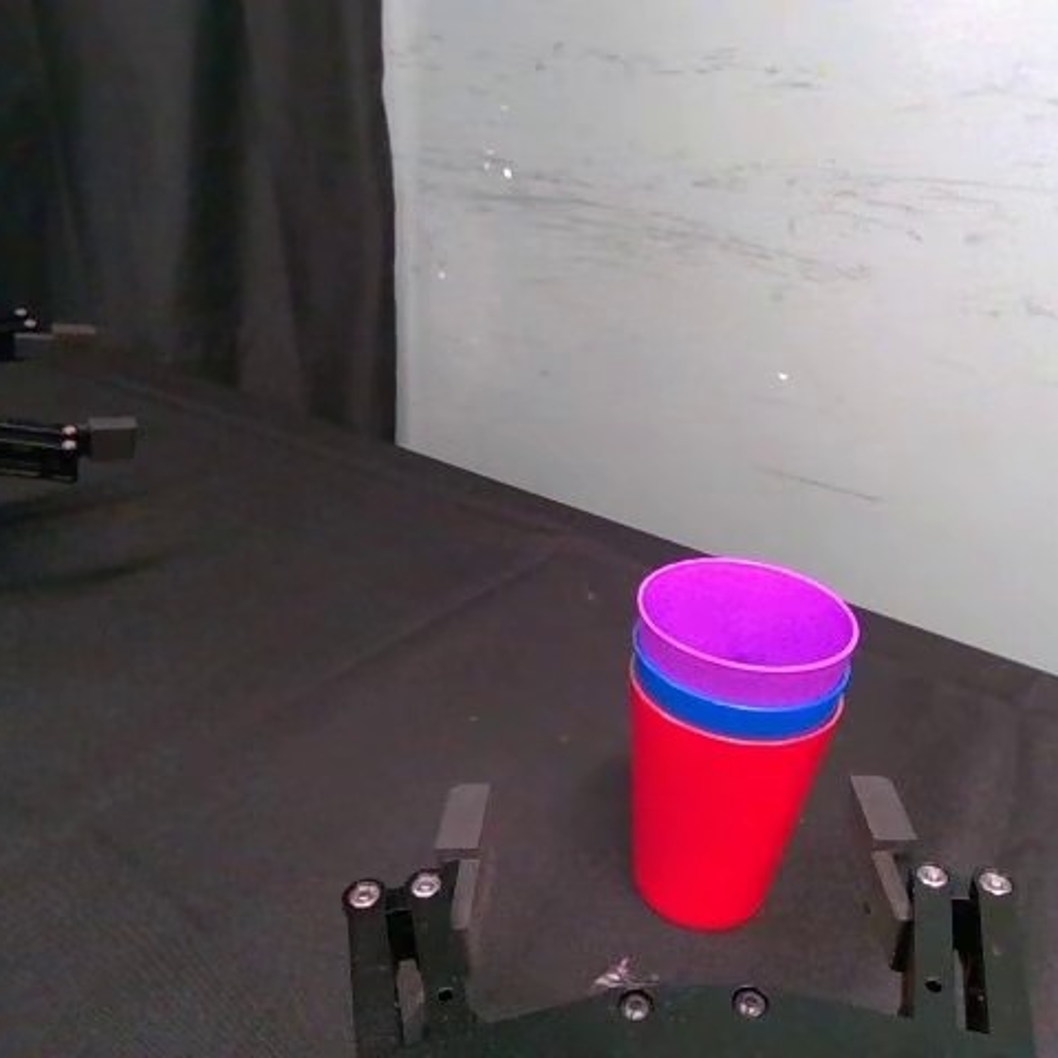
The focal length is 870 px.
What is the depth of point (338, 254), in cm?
90.3
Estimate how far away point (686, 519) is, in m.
0.869
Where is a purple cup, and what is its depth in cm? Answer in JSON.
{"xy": [750, 633], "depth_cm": 28.2}
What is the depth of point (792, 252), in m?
0.730
